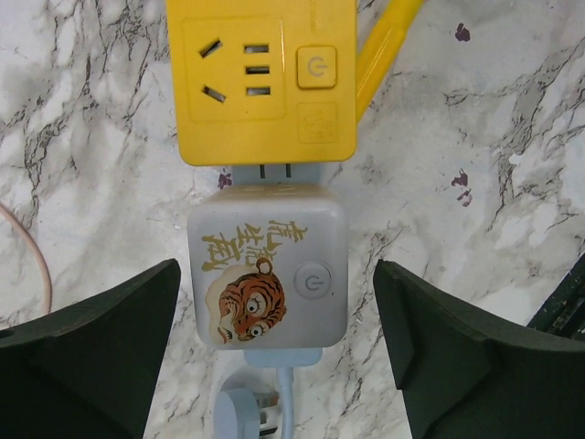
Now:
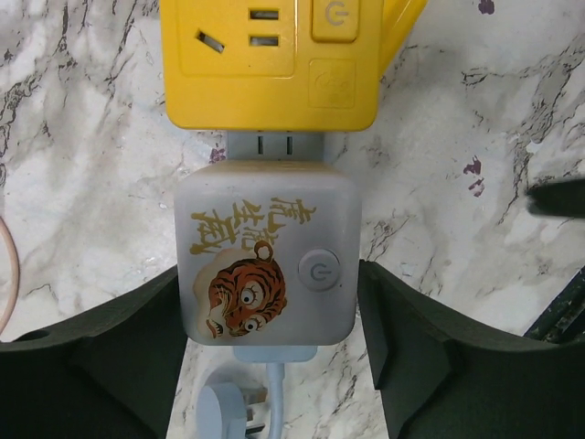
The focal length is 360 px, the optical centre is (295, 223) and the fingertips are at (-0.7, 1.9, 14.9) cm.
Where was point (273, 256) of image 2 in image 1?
[273, 270]
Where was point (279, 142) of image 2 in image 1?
[279, 167]
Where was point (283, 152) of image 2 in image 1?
[283, 175]
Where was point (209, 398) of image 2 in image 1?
[225, 403]
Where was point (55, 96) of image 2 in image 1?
[80, 134]
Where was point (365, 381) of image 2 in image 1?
[370, 383]
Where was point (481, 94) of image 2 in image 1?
[463, 113]
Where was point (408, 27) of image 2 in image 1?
[389, 62]
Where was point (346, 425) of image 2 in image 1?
[355, 426]
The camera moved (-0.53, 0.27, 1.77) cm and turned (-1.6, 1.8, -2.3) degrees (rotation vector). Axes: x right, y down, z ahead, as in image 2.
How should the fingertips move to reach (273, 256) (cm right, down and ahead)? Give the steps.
In image 1: (273, 270)
Lens distortion: small
With the camera's turn undone = (273, 270) rotated by (1.6, -1.8, 2.3) degrees = (260, 259)
Disparity in x = 260 - 273 = -13 px
Pixels from centre = 260 - 295 = -35 px
Depth = (focal length * move right - pixels from centre * move ahead) / disparity = (360 * (-0.53) - (-35) * 1.77) / (-13) = (-190.8 - (-61.95)) / (-13) = -128.85 / (-13) = 9.9 cm
Right of the camera = (x - centre x) * depth / focal length = (273 - 295) * 9.9 / 360 = -0.6 cm
Down from the camera = (y - centre y) * depth / focal length = (256 - 223) * 9.9 / 360 = 0.9 cm
Offset = (right, down, depth) - fingertips = (-0.6, 0.9, 9.9) - (-0.7, 1.9, 14.9) = (0.1, -1.0, -5.0) cm
Would the fingertips close on that exact spot? no
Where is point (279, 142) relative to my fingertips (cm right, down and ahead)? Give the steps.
In image 1: (279, 167)
Lens distortion: small
With the camera's turn undone = (279, 167) rotated by (1.6, -1.8, 2.3) degrees = (270, 156)
Disparity in y = 156 - 142 = 14 px
Pixels from centre = 156 - 223 = -67 px
Depth = (focal length * move down - pixels from centre * move ahead) / disparity = (360 * 0.27 - (-67) * 1.77) / 14 = (97.2 - (-118.59)) / 14 = 215.79 / 14 = 15.4 cm
Right of the camera = (x - centre x) * depth / focal length = (279 - 295) * 15.4 / 360 = -0.7 cm
Down from the camera = (y - centre y) * depth / focal length = (142 - 223) * 15.4 / 360 = -3.5 cm
Offset = (right, down, depth) - fingertips = (-0.7, -3.5, 15.4) - (-0.7, 1.9, 14.9) = (0.0, -5.4, 0.5) cm
Would the fingertips close on that exact spot? no
